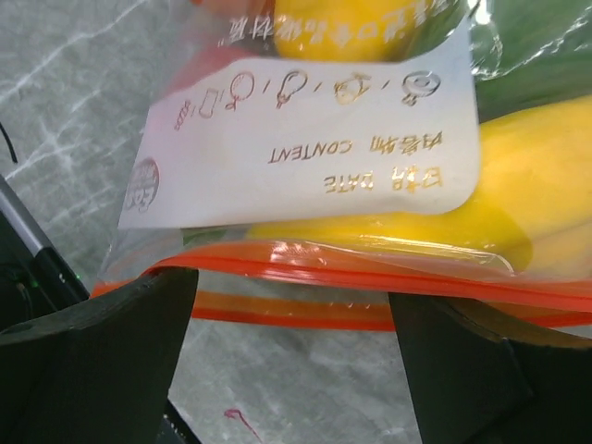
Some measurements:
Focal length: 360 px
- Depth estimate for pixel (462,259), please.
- 0.100 m
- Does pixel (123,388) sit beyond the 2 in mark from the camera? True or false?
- true
